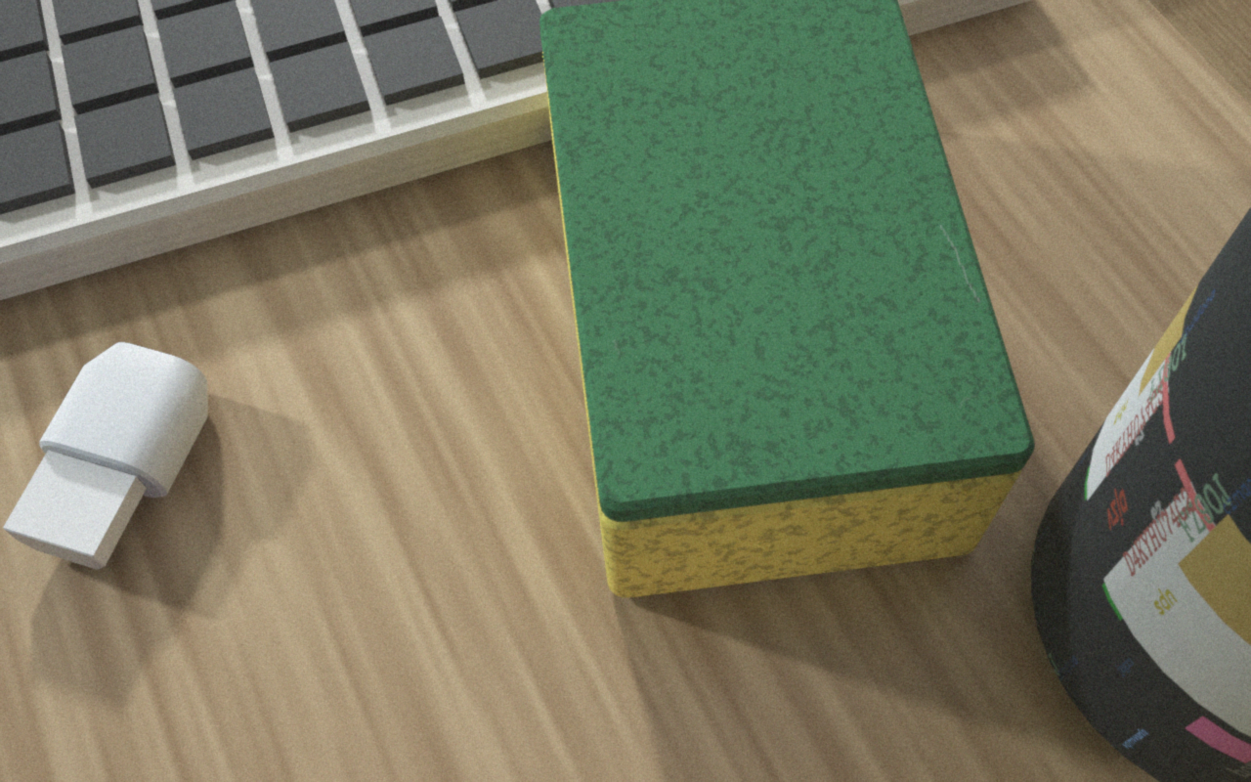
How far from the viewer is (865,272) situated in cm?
19.6

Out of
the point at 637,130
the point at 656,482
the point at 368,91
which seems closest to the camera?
the point at 656,482

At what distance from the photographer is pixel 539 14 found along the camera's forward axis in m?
0.253

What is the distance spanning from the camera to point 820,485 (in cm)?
18.0

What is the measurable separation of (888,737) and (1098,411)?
7.2 cm

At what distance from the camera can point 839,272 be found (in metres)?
0.196

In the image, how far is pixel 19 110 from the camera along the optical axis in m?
0.244

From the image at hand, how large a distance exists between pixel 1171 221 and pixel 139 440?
19.5 cm

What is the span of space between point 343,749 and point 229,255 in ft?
0.329

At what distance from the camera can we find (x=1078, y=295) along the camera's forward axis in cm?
23.9

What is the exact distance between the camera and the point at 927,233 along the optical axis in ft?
0.652

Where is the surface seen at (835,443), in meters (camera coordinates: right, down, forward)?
(0.030, 0.007, 0.182)

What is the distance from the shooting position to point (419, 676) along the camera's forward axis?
207 mm

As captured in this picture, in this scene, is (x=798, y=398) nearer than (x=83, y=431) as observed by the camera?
Yes

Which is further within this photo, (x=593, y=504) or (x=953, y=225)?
(x=593, y=504)

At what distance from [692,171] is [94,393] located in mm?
109

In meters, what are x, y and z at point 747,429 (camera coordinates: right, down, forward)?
(0.018, 0.006, 0.183)
